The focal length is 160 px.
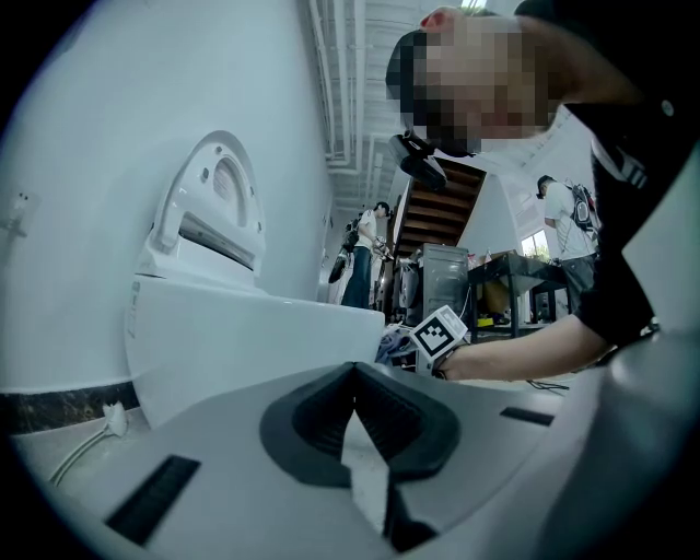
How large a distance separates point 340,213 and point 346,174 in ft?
4.081

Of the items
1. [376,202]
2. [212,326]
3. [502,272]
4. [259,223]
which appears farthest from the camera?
[376,202]

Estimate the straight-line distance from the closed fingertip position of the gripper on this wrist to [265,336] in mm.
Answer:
141

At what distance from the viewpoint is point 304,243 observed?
5.820 ft

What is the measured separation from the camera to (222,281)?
0.351 m

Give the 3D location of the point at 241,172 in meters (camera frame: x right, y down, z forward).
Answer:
(-0.441, -0.440, 0.520)

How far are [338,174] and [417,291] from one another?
7.656ft

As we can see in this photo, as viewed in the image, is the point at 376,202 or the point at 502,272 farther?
the point at 376,202

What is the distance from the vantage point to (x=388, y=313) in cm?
314.2

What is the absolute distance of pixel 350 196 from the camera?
3097 mm

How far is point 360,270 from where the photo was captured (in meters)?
1.686

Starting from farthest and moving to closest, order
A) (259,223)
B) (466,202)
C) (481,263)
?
(466,202) > (481,263) > (259,223)

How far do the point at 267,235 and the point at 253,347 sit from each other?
1.014 meters

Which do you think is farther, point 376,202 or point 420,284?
point 376,202

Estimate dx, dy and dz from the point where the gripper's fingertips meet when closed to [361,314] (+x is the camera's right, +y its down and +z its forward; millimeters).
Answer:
(8, -4, 130)

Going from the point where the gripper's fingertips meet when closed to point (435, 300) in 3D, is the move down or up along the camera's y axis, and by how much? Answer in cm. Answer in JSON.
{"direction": "down", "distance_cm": 12.3}

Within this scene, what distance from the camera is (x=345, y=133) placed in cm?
168.5

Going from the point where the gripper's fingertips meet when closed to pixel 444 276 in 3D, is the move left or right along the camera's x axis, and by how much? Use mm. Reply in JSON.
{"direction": "right", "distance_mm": 894}

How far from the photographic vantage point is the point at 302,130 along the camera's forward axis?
1.180 metres

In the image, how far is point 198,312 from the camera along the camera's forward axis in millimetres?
167

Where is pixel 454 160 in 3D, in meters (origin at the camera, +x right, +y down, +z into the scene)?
(1.526, -1.786, 1.867)

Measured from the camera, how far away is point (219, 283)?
1.075 feet

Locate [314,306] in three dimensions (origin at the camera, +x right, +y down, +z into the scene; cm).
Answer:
(-4.7, 3.3, 20.8)

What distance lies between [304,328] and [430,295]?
1466 millimetres

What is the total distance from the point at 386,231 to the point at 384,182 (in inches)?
50.41

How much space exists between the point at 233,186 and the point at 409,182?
108.27 inches

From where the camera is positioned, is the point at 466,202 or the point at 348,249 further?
the point at 466,202
